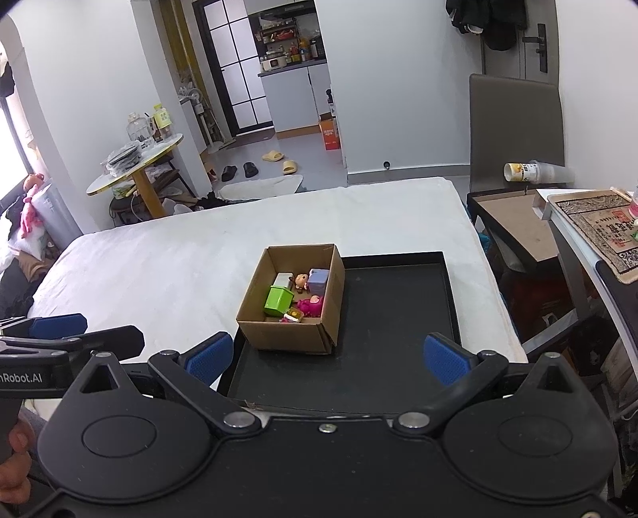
**Question:** Please determine whether the surface at (456, 332) is closer to the camera than the surface at (521, 54).
**Answer:** yes

**Question:** Looking at this photo, is the surface at (435, 254) farther from the camera than the surface at (263, 381)?
**Answer:** yes

**Question:** Is the surface at (425, 133) farther from the camera than the round table at (135, 167), or is it the other way around?
**Answer:** the surface at (425, 133)

**Question:** Find the depth of the surface at (377, 169). Roughly is fine. Don't use digits.
**Answer:** seventy-seven inches

**Question:** For this image, determine the depth of the surface at (241, 384). Roughly is fine. Don't use digits.
**Answer:** twenty inches

**Question:** Measure the round table at (135, 167) to the surface at (521, 54), straight line. Roughly is fine. Don't use digits.
**Answer:** seventy inches

